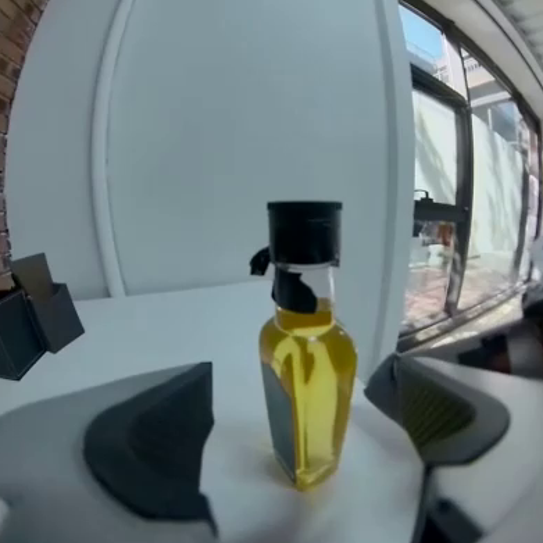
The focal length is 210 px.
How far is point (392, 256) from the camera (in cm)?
67.9
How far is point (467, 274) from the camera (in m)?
1.401
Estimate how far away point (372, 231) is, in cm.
67.2
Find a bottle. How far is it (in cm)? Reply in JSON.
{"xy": [308, 356], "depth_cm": 8.8}
